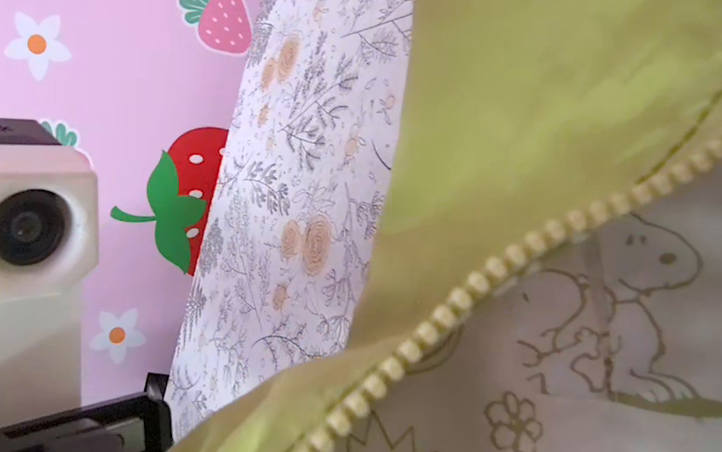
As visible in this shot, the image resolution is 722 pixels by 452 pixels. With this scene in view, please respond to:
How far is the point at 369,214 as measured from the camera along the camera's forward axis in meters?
0.350

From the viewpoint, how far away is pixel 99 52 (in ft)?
1.900

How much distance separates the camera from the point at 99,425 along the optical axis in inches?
6.50

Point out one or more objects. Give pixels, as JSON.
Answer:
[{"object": "zipper teeth", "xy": [594, 220]}]

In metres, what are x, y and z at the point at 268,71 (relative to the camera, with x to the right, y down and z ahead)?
(-0.089, -0.135, 0.535)

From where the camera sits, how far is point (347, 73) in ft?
1.320

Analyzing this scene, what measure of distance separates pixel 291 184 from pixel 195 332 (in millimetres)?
212

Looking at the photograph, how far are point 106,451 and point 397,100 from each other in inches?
9.71

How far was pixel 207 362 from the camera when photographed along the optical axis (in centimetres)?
53.3

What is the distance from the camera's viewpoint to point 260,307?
451 mm

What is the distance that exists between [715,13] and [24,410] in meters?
0.196

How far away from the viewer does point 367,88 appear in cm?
37.9

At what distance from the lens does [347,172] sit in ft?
1.249

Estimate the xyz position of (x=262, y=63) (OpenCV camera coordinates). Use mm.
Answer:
(-98, -148, 555)
